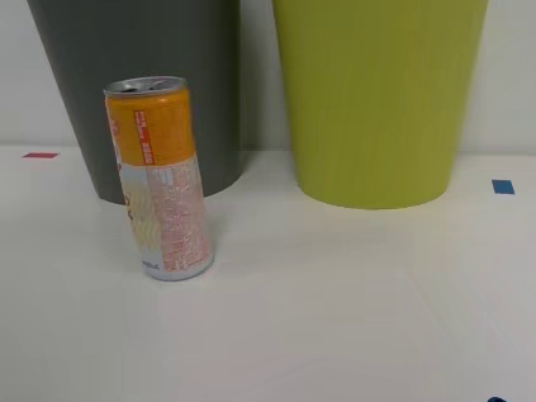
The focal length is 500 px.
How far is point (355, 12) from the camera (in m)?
0.372
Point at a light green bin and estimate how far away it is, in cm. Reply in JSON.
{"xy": [383, 51], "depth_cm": 38.5}
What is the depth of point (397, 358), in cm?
28.5
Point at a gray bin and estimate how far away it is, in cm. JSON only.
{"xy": [133, 46], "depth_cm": 40.4}
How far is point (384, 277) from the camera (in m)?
0.361
